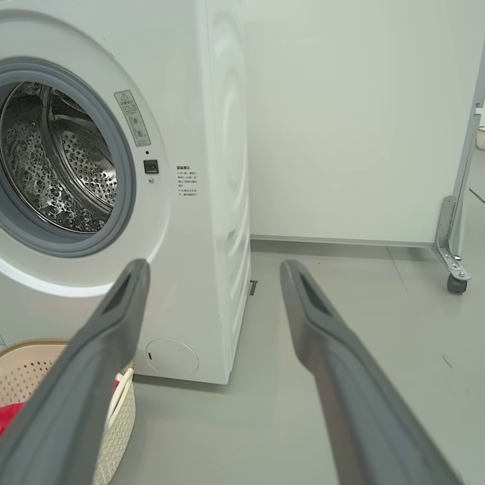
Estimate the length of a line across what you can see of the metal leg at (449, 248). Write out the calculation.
True size ≈ 25.0 cm
Edges: (442, 207), (457, 292)
Size in pixels = √((457 - 442)² + (292 - 207)²) = 86 px
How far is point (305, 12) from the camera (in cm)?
80.4
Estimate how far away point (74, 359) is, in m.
0.07
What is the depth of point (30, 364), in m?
0.66
